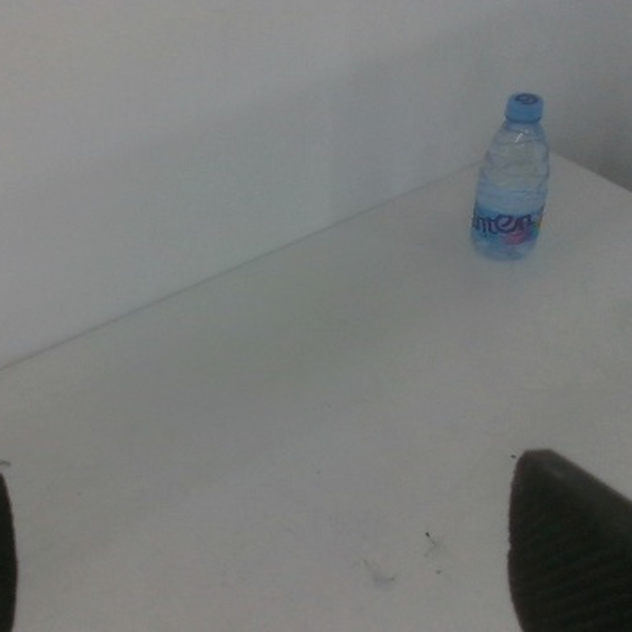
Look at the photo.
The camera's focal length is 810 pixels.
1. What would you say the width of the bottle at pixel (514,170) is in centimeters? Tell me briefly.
Approximately 6.2cm.
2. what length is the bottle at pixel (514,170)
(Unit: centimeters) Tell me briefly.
About 15.4cm.
